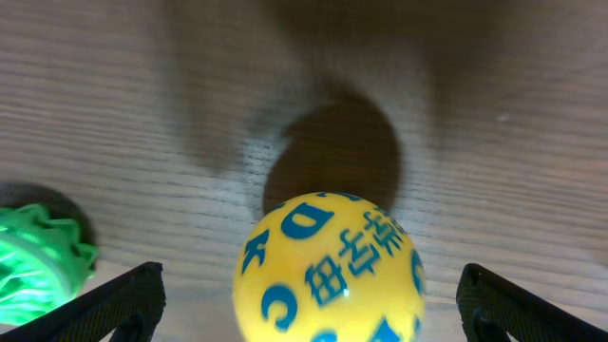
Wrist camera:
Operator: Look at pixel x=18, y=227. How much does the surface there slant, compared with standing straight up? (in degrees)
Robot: 3
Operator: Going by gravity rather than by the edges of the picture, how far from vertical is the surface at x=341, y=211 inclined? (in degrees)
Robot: 8
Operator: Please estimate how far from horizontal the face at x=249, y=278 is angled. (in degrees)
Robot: 61
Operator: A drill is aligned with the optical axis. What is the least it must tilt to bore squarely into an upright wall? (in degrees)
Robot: 64
